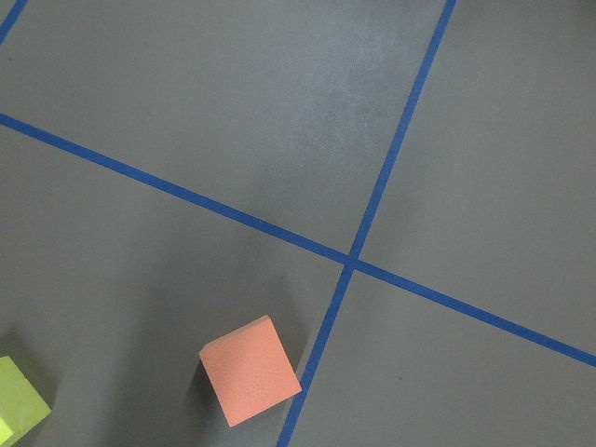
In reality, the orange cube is 2.4 in wide.
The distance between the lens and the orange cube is 13.0 in.
